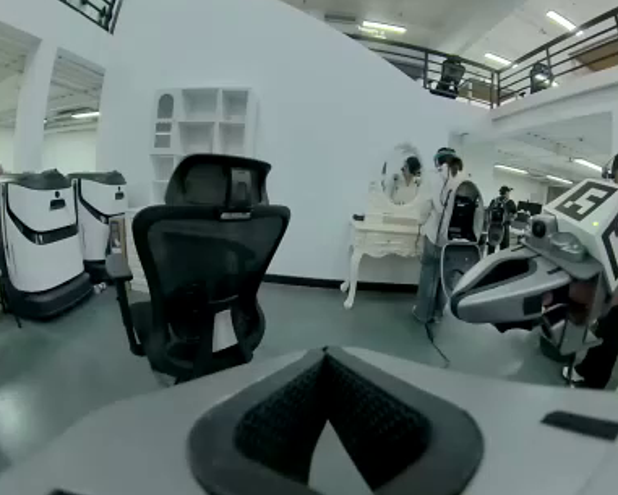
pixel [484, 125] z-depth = 330.2 centimetres
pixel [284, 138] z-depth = 204.1 centimetres
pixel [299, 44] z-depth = 179.9 centimetres
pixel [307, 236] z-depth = 229.3 centimetres
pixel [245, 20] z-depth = 171.4 centimetres
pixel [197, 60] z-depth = 181.7 centimetres
